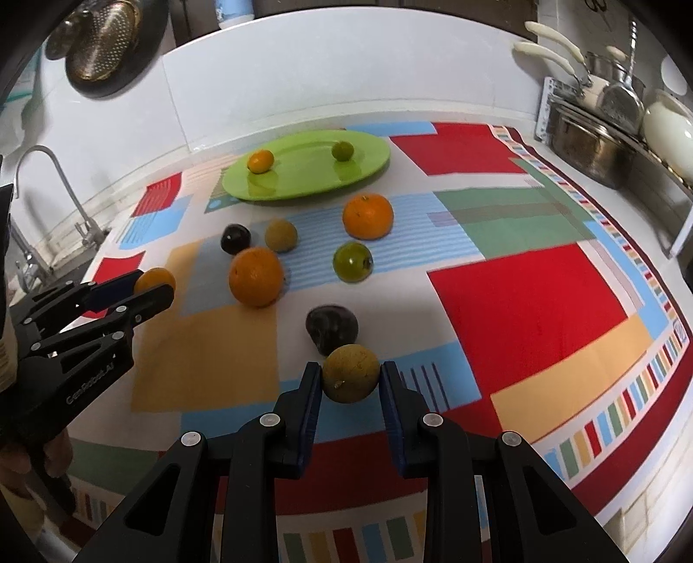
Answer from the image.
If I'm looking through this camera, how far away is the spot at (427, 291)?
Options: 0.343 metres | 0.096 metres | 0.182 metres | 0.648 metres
0.182 metres
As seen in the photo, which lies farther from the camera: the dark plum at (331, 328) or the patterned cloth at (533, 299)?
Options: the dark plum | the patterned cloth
the patterned cloth
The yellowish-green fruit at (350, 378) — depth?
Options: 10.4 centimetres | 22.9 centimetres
10.4 centimetres
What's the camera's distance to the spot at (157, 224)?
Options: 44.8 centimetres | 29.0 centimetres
29.0 centimetres
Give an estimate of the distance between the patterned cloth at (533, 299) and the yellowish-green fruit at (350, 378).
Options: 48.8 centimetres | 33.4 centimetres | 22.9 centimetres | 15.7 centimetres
15.7 centimetres
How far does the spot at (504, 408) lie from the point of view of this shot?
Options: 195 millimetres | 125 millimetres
125 millimetres
